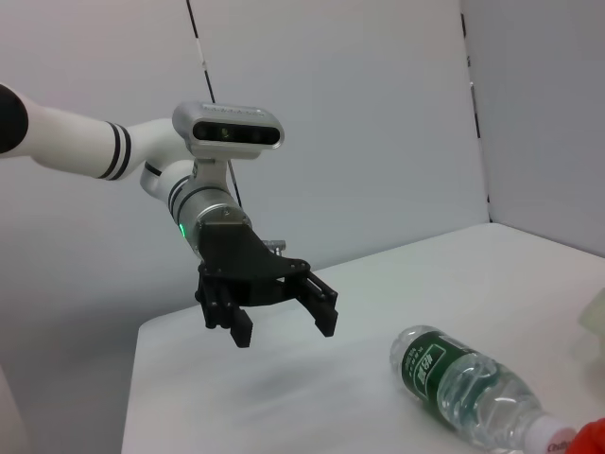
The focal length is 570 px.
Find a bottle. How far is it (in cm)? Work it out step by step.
Pixel: (463, 388)
Edge pixels: (453, 427), (504, 366)
Apparent span = √((504 - 453)² + (427 - 366)²) = 80 px
Actual span ≈ 6.1 cm
Distance from the camera = focal length × actual span / apparent span = 570 × 6.1 / 80 = 43.5 cm
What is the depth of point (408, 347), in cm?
49.9
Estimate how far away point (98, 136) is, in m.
0.55
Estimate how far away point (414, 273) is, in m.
0.83
